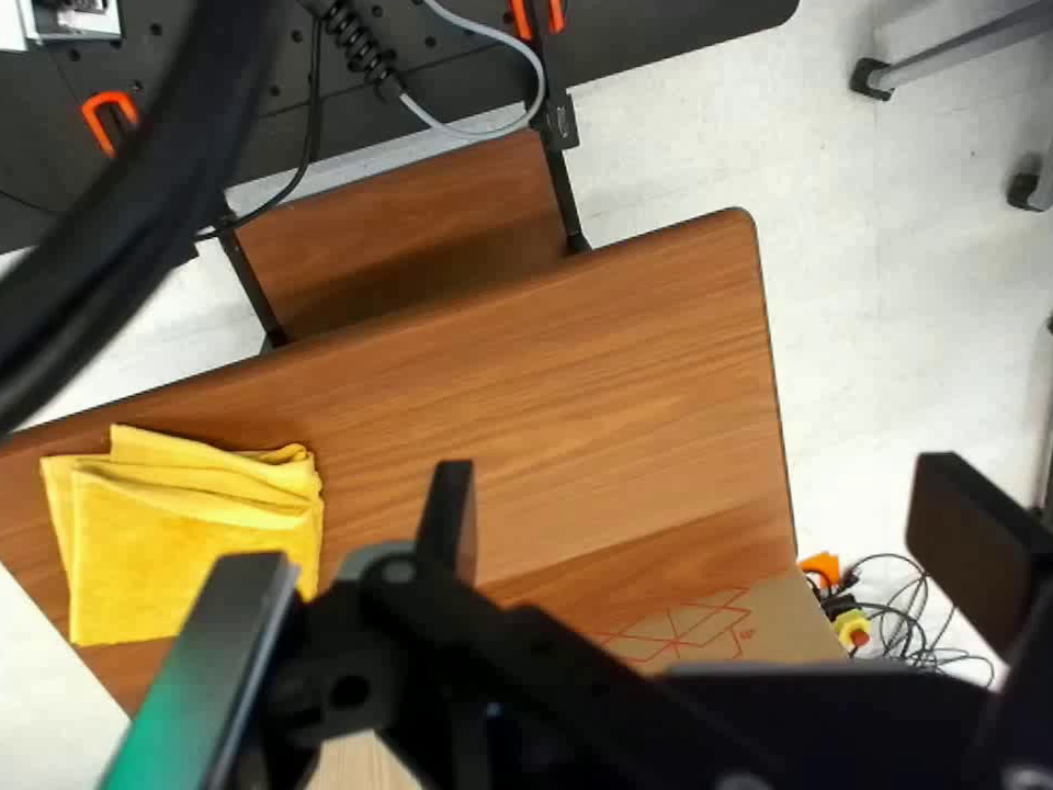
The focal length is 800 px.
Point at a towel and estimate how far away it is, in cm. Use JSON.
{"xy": [206, 527], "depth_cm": 55.9}
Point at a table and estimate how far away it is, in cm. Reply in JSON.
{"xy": [612, 385], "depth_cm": 59.0}
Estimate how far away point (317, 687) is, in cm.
11.0
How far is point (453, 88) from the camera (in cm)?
52.4
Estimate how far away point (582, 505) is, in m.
0.641
